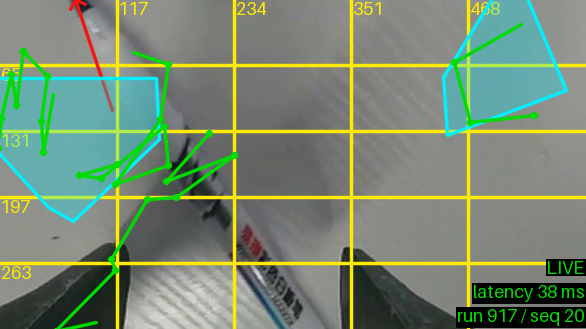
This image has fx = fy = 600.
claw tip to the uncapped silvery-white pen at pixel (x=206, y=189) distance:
22 mm
